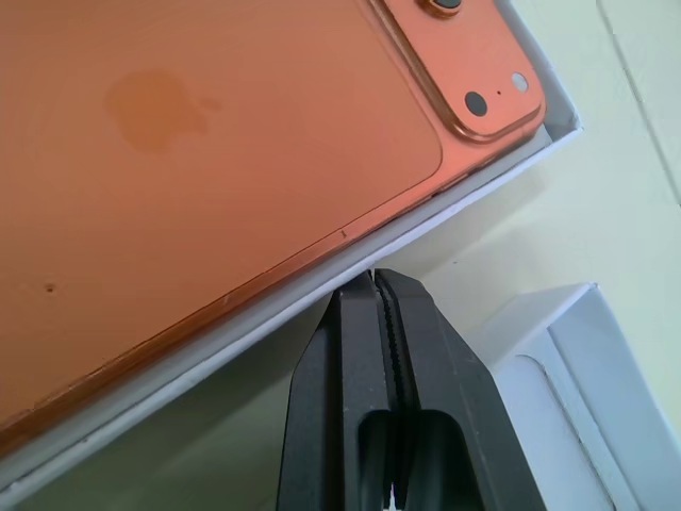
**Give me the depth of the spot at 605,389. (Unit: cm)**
12.4 centimeters

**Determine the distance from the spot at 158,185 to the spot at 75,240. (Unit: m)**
0.017 meters

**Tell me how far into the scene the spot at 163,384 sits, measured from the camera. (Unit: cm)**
7.5 centimeters

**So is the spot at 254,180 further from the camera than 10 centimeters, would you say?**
no

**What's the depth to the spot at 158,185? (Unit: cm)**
7.4 centimeters

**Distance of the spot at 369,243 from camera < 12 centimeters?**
yes

